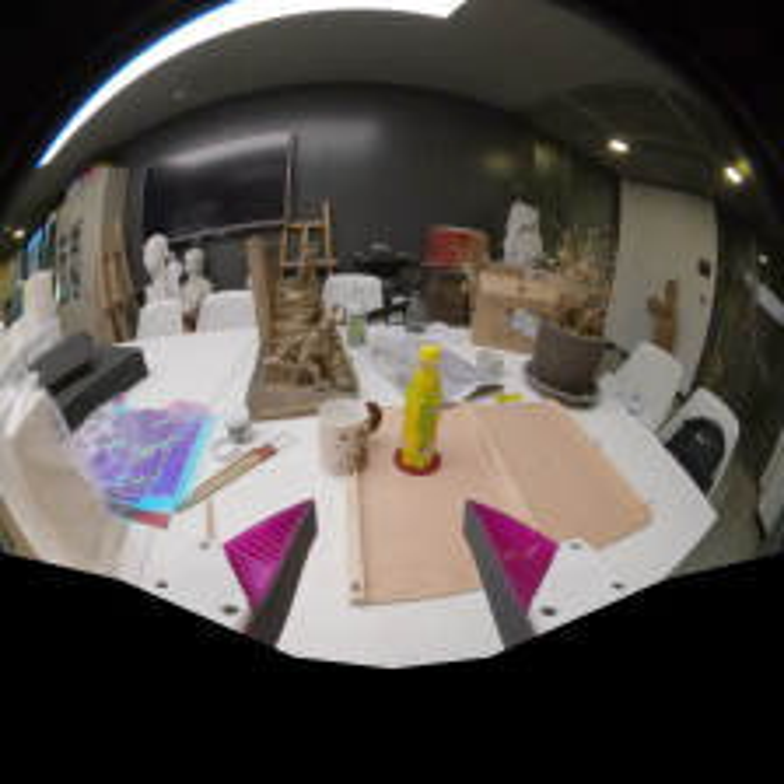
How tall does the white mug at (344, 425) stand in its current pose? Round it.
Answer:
11 centimetres
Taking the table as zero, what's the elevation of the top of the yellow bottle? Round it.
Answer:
22 centimetres
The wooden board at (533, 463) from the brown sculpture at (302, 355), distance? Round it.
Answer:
56 centimetres
